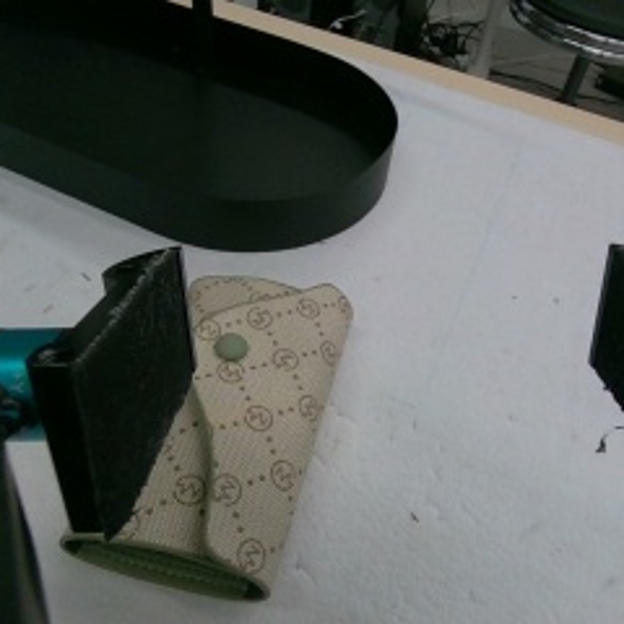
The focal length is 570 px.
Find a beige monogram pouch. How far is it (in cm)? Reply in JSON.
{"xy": [201, 539], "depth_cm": 14.6}
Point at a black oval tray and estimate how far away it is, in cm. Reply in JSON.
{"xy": [180, 118], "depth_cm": 32.1}
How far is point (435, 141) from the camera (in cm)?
34.3
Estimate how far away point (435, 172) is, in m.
0.320
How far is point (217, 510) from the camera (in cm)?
14.7
